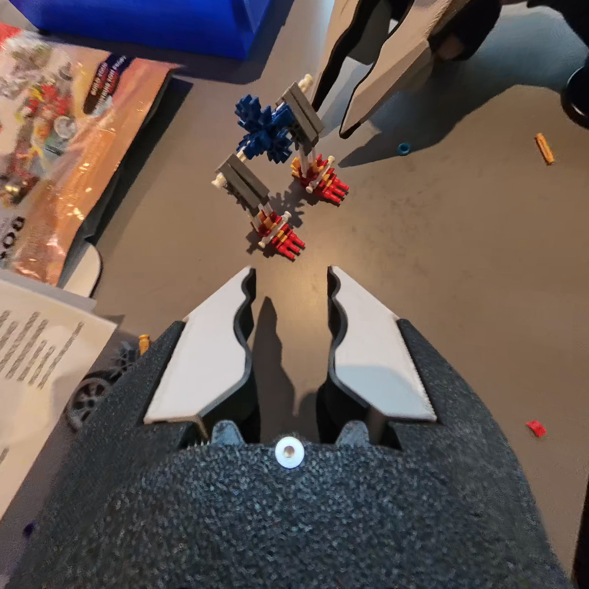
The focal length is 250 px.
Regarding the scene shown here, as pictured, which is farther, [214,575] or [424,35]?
[424,35]

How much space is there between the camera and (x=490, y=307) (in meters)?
0.174

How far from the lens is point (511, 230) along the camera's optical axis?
183mm

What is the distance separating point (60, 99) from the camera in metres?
0.245

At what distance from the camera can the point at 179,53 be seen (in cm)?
25.4

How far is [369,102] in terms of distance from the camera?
0.539 feet

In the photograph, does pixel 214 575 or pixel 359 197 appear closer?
pixel 214 575

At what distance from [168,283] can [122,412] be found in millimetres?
161

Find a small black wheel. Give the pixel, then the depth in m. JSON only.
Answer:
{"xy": [86, 398], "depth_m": 0.189}

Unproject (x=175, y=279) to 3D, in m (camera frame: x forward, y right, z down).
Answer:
(0.206, -0.099, -0.013)

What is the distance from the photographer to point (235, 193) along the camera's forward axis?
0.147m

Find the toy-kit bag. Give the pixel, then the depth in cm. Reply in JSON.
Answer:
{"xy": [60, 153], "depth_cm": 22.7}

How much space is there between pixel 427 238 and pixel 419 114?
0.112m

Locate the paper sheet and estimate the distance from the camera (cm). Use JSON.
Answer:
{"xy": [35, 366], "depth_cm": 10.1}

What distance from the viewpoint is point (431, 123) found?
0.681 feet

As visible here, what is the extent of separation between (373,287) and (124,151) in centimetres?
23.8

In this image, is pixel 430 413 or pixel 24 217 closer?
pixel 430 413

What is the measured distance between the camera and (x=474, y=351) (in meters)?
0.170

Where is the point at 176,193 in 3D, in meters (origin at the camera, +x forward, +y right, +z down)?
(0.222, -0.106, -0.091)

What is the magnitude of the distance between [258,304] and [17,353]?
12.7 cm
